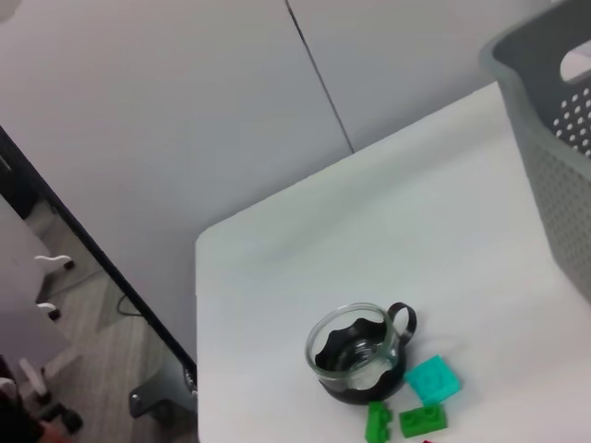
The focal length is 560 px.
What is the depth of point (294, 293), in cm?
60.0
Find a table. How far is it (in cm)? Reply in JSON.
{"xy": [370, 250], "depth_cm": 59.9}
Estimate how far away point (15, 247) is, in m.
2.71
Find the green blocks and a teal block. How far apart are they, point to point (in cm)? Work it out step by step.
Green blocks: at (404, 421), depth ≈ 40.0 cm
Teal block: at (432, 380), depth ≈ 42.0 cm
Gap in the image plane ≈ 3.4 cm
Depth gap = 42.0 − 40.0 = 2.0 cm
Total distance = √(gap in the image plane² + depth gap²) = √(3.4² + 2.0²) = 3.9 cm
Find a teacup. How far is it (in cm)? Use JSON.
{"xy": [357, 353], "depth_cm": 46.6}
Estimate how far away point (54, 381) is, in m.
2.08
